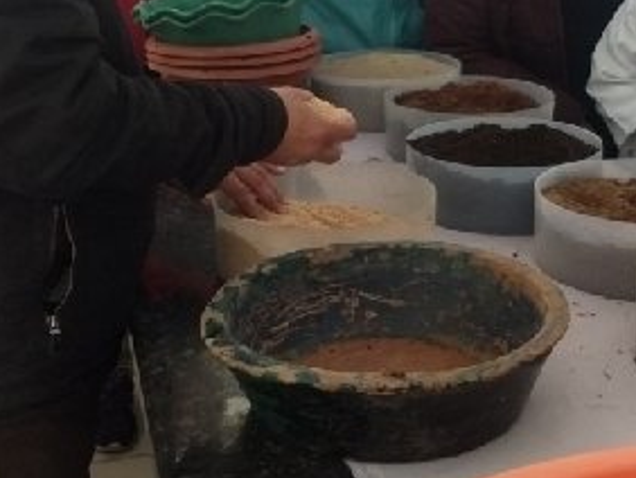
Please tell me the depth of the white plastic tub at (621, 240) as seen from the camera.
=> around 2.05 meters
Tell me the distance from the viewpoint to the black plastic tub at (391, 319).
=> around 1.93 meters
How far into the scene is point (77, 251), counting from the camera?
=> around 1.84 meters
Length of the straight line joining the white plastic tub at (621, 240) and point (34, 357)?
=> around 0.76 meters
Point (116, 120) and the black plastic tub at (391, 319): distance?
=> around 0.44 meters
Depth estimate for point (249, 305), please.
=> around 1.83 meters
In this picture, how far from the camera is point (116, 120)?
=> around 1.72 meters
